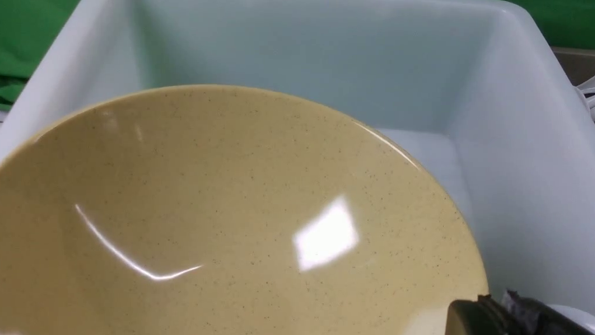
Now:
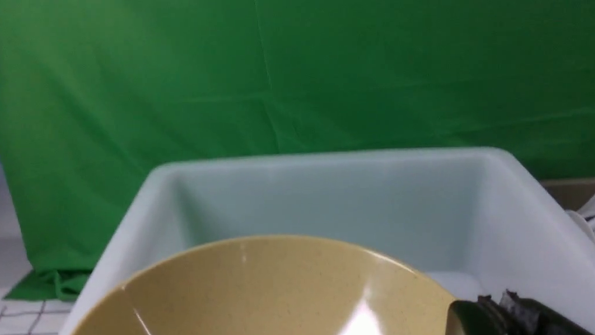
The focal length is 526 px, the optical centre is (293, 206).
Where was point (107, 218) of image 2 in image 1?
[45, 20]
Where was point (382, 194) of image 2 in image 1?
[374, 38]
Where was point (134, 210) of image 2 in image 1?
[75, 20]
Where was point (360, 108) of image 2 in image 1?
out of view
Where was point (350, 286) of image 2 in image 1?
[327, 159]
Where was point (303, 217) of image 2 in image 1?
[280, 54]
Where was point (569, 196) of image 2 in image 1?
[575, 69]
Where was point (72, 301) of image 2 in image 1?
[6, 114]
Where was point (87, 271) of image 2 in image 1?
[22, 82]
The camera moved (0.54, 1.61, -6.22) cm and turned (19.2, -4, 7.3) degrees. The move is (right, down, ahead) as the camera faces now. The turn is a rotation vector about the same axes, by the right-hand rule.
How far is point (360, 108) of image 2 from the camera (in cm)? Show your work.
In image 1: out of view, so can't triangulate
Estimated depth: about 60.1 cm
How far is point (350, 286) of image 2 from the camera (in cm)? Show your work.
In image 1: (327, 159)
Lens distortion: small
Corrected for the turn = (327, 159) rotated by (-19.2, 4, -7.3) degrees = (371, 331)
Disparity in y = 331 - 286 = 45 px
Pixels from centre = 331 - 206 = 125 px
Depth = (focal length * move down - pixels from centre * move ahead) / disparity = (526 * 1.61 - 125 * (-6.22)) / 45 = (846.86 - (-777.5)) / 45 = 1624.36 / 45 = 36.1 cm
